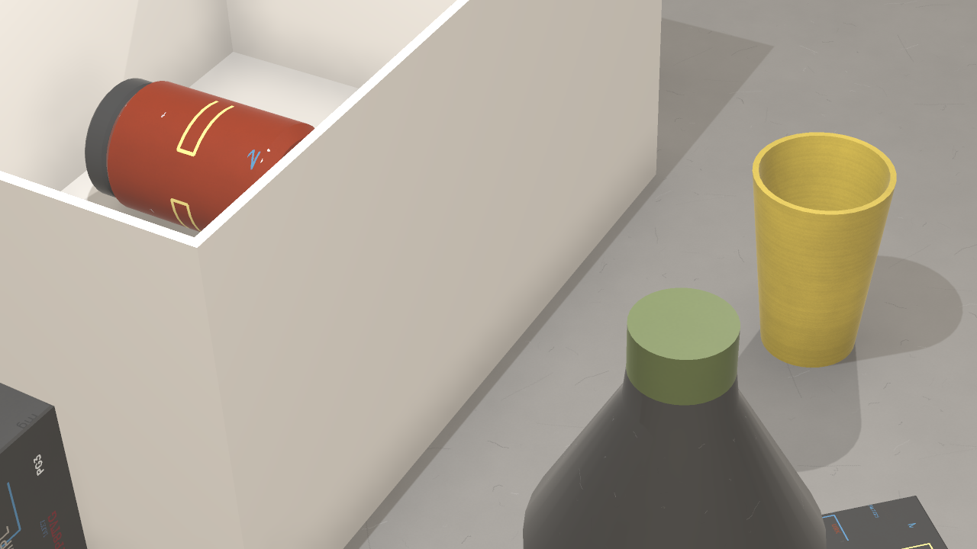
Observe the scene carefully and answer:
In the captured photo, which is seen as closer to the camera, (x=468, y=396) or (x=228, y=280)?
(x=228, y=280)

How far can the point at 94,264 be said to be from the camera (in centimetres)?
72.1

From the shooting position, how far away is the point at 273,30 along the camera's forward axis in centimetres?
117.4

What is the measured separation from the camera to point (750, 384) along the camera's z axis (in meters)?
0.94

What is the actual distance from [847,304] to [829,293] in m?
0.02

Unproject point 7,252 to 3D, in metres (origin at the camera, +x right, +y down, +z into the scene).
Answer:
(-0.190, -0.009, 0.746)

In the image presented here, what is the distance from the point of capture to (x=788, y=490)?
52.9cm

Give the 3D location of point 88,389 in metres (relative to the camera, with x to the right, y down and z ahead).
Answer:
(-0.164, 0.047, 0.772)

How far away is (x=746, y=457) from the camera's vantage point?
0.51m

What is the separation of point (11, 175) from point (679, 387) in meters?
0.33

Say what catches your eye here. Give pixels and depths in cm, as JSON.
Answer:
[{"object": "jar", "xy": [182, 149], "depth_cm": 100.4}]

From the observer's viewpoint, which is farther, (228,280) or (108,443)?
(108,443)

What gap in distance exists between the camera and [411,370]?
0.87m

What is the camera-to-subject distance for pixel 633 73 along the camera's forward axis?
1.01m

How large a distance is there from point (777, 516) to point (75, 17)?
0.65 metres

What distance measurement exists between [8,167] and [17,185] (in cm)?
33.6

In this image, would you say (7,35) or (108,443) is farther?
(7,35)

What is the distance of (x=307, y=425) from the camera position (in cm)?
79.9
